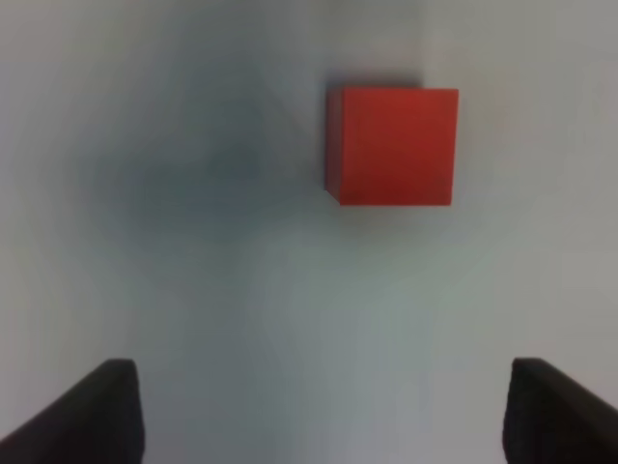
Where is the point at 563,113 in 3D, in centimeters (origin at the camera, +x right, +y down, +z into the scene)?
(10.5, -4.7, 24.4)

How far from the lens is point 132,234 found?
23.9 centimetres

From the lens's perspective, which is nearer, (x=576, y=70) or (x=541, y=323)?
(x=576, y=70)

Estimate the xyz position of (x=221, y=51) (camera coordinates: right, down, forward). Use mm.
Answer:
(-33, -68, 227)

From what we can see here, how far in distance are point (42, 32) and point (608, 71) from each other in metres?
0.223

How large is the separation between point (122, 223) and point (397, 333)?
4.93 inches

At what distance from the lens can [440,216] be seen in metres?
0.248

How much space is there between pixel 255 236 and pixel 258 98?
56 millimetres

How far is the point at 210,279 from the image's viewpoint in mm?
246

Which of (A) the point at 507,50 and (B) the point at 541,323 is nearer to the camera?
(A) the point at 507,50

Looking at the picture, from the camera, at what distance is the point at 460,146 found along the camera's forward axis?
0.243m

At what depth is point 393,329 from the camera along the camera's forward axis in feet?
0.844

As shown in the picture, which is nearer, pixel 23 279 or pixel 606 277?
pixel 23 279

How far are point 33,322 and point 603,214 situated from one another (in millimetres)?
243

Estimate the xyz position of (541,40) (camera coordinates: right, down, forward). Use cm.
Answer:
(9.3, -7.5, 23.7)

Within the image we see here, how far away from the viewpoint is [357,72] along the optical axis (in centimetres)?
23.3

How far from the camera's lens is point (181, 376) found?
0.831 ft

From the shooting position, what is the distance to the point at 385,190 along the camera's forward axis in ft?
0.665

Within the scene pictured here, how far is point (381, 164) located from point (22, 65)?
0.458ft

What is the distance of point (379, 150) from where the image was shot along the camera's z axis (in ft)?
0.655

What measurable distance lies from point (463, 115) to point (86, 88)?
148 millimetres
